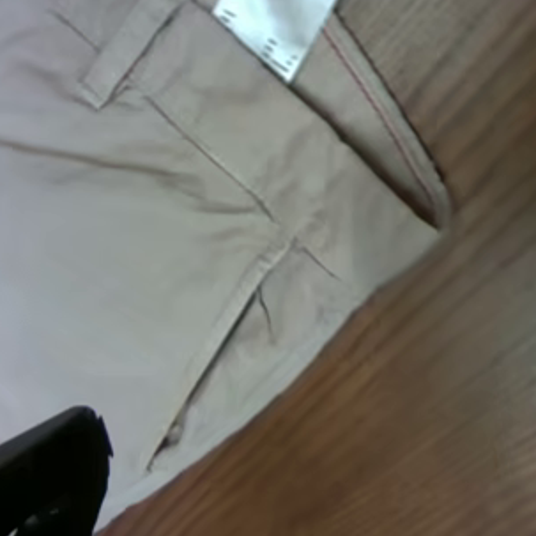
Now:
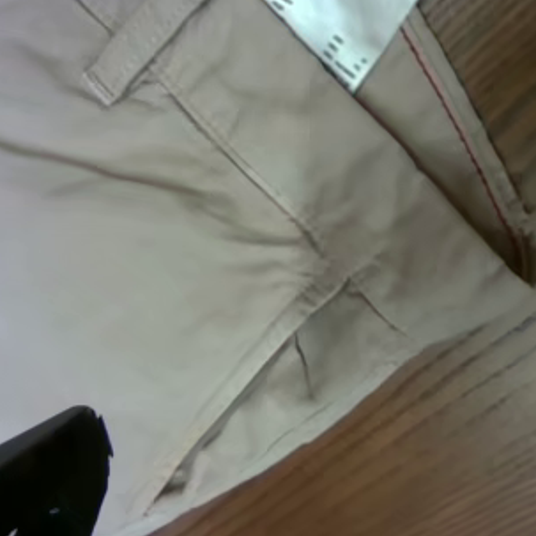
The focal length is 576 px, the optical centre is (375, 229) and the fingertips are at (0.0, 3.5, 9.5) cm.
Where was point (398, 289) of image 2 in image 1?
[332, 240]
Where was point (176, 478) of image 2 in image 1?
[172, 434]
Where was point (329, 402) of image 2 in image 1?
[291, 349]
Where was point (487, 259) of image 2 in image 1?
[398, 209]
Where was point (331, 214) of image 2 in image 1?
[276, 184]
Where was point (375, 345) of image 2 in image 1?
[320, 293]
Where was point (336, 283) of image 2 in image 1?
[286, 242]
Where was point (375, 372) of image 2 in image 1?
[325, 319]
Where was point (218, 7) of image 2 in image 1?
[178, 24]
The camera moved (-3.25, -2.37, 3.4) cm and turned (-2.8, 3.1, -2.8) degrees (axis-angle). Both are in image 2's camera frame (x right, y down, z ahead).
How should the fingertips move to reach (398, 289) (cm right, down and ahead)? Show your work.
Same point in image 1: (332, 240)
Lens distortion: small
With the camera's turn undone = (332, 240) rotated by (2.8, -3.1, 2.8) degrees = (301, 209)
Parallax in x = 301 − 398 = -97 px
Pixels from centre = 301 − 375 = -74 px
Depth = (focal length × move right − pixels from centre × move ahead) ÷ parallax = (576 × (-3.25) − (-74) × 3.4) ÷ (-97) = (-1872 − (-251.6)) ÷ (-97) = -1620.4 ÷ (-97) = 16.7 cm
Right of the camera = (x − centre x) × depth ÷ focal length = (398 − 375) × 16.7 ÷ 576 = 0.7 cm
Down from the camera = (y − centre y) × depth ÷ focal length = (289 − 229) × 16.7 ÷ 576 = 1.7 cm
From the fingertips = (right, down, depth) − fingertips = (0.7, 1.7, 16.7) − (0.0, 3.5, 9.5) = (0.7, -1.8, 7.2) cm
Between the fingers? no
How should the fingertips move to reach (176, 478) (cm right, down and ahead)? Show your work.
Same point in image 1: (172, 434)
Lens distortion: small
With the camera's turn undone = (172, 434) rotated by (2.8, -3.1, 2.8) degrees = (131, 396)
Parallax in y = 396 − 478 = -82 px
Pixels from centre = 396 − 229 = 167 px
Depth = (focal length × move down − pixels from centre × move ahead) ÷ parallax = (576 × (-2.37) − 167 × 3.4) ÷ (-82) = (-1365.12 − 567.8) ÷ (-82) = -1932.92 ÷ (-82) = 23.6 cm
Right of the camera = (x − centre x) × depth ÷ focal length = (176 − 375) × 23.6 ÷ 576 = -8.2 cm
Down from the camera = (y − centre y) × depth ÷ focal length = (478 − 229) × 23.6 ÷ 576 = 10.2 cm
From the fingertips = (right, down, depth) − fingertips = (-8.2, 10.2, 23.6) − (0.0, 3.5, 9.5) = (-8.2, 6.7, 14.1) cm
Between the fingers? no
